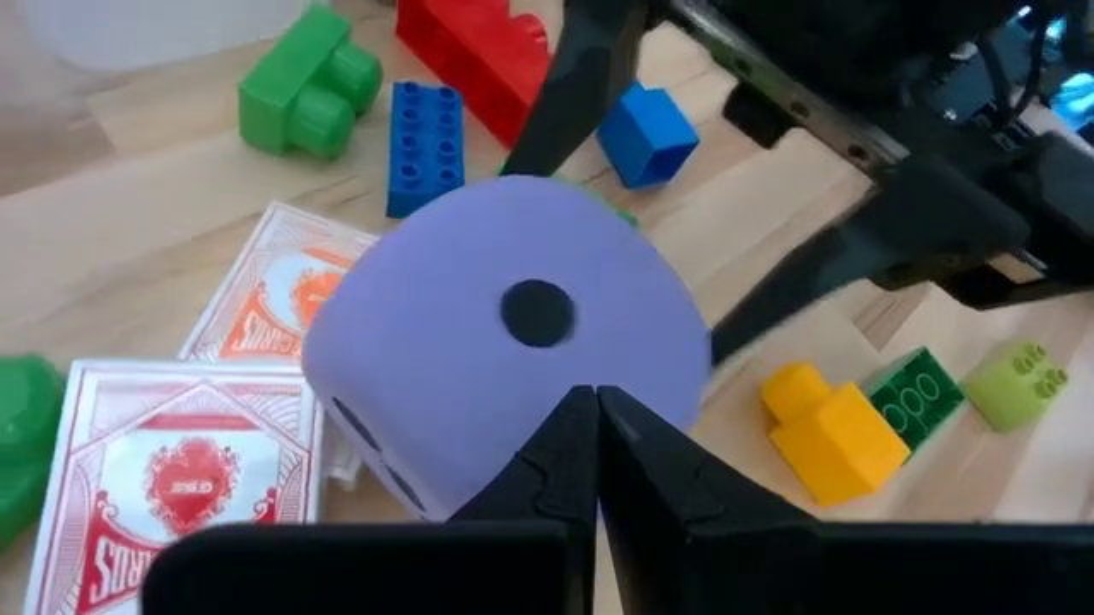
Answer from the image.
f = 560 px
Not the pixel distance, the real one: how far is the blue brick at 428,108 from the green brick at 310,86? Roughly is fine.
0.05 m

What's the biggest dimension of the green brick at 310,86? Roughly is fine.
0.06 m

